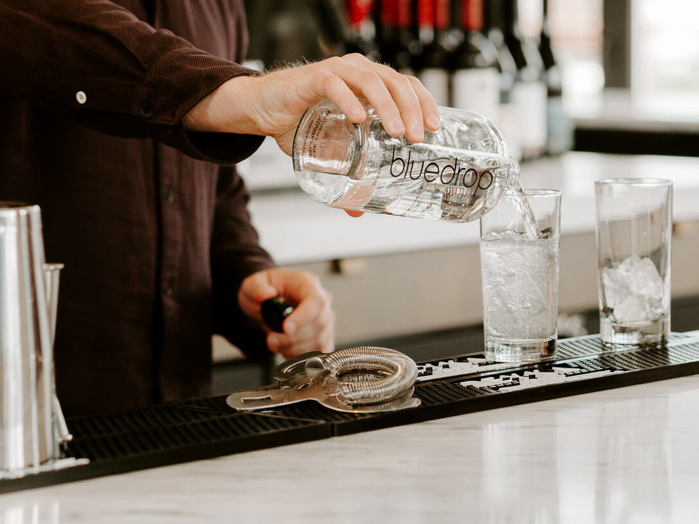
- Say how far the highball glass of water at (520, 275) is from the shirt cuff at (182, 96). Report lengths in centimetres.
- 35 cm
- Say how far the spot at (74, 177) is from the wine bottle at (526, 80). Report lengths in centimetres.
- 124 cm
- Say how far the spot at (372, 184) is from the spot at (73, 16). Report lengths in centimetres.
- 32 cm
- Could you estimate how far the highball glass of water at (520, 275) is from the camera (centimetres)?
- 169 cm
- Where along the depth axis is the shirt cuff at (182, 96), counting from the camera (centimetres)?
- 160 cm
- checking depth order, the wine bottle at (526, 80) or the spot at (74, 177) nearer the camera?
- the spot at (74, 177)
